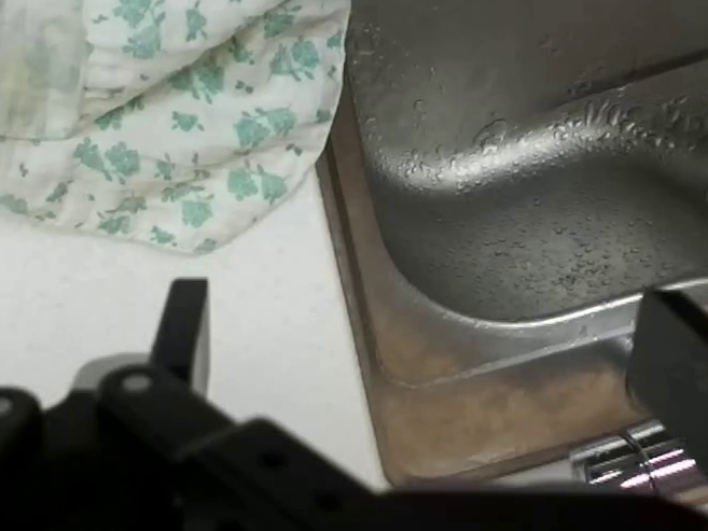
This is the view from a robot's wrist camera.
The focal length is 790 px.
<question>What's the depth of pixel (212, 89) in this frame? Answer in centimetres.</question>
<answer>about 33.0cm</answer>
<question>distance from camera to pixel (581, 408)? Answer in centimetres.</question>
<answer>about 52.6cm</answer>
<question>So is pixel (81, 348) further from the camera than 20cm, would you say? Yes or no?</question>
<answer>yes</answer>
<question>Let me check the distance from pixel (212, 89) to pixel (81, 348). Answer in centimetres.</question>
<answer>about 15.1cm</answer>
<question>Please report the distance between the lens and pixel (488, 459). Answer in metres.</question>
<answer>about 0.529m</answer>
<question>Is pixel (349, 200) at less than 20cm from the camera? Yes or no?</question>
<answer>no</answer>
